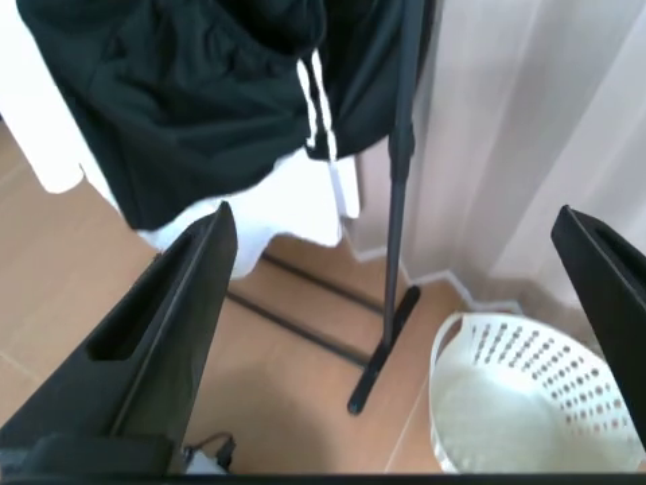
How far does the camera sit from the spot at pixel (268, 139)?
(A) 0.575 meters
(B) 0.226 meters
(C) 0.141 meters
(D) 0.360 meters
A
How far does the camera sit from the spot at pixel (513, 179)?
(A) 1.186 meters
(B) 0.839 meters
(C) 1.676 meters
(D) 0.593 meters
B
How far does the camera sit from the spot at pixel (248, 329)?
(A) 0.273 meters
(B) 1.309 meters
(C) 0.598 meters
B
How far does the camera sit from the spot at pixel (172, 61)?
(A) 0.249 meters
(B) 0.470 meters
B
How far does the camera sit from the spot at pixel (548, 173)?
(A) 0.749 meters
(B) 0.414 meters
A
